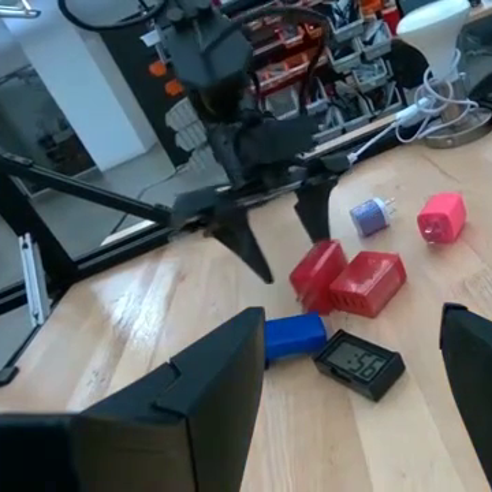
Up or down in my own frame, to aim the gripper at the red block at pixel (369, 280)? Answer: down
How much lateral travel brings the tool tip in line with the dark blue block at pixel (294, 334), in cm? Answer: left 2.3 centimetres
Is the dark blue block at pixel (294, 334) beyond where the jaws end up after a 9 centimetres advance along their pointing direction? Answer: yes
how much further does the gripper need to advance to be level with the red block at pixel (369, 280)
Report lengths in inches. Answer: 9.5 inches
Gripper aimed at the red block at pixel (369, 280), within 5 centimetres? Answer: no
